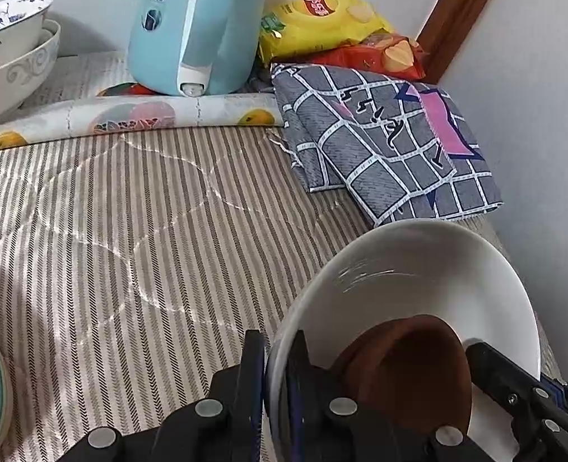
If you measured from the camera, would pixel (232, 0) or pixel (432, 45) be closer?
Of pixel (232, 0) and pixel (432, 45), the lower depth value goes to pixel (232, 0).

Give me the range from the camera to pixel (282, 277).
Pixel (282, 277) sits 259 mm from the camera.

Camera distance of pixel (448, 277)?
Pixel (448, 277) is at a depth of 139 mm.

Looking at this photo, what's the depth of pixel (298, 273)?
The distance between the lens and pixel (298, 273) is 266 mm.

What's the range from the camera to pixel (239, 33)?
Pixel (239, 33) lies at roughly 310 mm from the camera.

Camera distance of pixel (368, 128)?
The camera's distance to pixel (368, 128) comes out to 335 mm.

